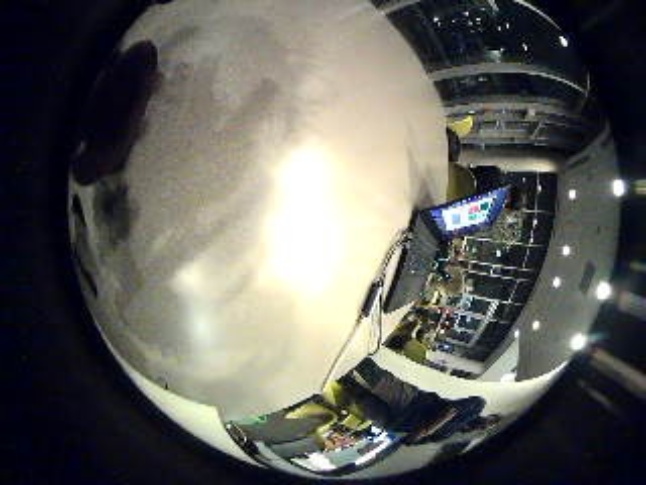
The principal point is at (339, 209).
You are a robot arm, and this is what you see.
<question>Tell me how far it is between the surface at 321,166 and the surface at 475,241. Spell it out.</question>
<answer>Two hundred sixty-eight inches.</answer>
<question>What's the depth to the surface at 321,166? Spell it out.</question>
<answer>Six inches.</answer>
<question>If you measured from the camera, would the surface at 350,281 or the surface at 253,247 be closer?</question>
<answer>The surface at 253,247.</answer>
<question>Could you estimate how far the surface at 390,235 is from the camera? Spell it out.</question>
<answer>Eleven inches.</answer>
